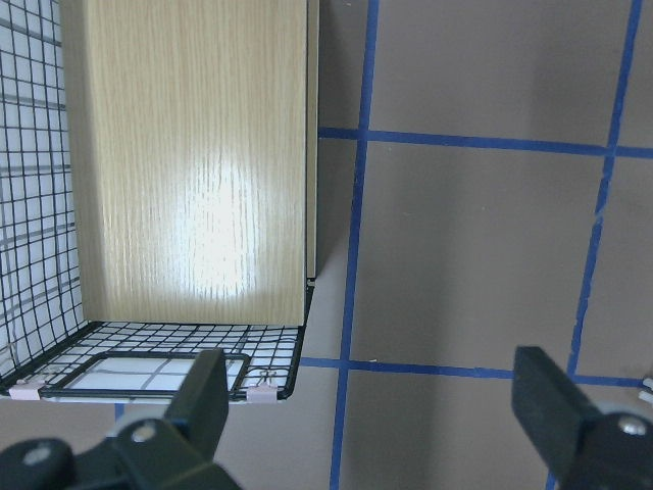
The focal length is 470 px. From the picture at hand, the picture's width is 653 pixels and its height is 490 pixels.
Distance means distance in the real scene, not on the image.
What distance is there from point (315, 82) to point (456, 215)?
18.8 cm

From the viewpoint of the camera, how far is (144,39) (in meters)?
0.393

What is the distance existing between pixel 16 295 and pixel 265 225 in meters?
0.213

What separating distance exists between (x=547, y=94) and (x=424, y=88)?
0.387ft

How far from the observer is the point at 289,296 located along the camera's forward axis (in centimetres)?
44.1

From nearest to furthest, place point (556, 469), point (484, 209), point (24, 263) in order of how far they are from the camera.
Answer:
point (556, 469) → point (24, 263) → point (484, 209)

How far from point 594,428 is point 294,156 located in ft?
1.159

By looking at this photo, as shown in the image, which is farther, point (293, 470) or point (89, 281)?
point (293, 470)

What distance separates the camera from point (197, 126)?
40.3 cm

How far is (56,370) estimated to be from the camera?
1.212 feet

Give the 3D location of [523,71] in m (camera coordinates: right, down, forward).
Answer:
(0.185, -0.165, 0.452)

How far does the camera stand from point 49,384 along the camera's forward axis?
34.6 centimetres

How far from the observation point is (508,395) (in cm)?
49.3

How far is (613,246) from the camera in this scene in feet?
1.548

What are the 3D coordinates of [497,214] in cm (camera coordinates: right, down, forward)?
(16.5, -2.9, 47.0)

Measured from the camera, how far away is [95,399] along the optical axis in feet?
1.095

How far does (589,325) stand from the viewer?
48.2 cm

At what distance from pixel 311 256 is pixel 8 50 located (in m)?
0.301

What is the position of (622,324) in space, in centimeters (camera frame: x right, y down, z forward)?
(29.9, 8.2, 48.1)

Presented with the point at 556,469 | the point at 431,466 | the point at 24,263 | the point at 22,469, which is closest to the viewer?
the point at 22,469

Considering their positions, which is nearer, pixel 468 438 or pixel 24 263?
pixel 24 263

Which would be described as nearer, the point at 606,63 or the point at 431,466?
the point at 606,63
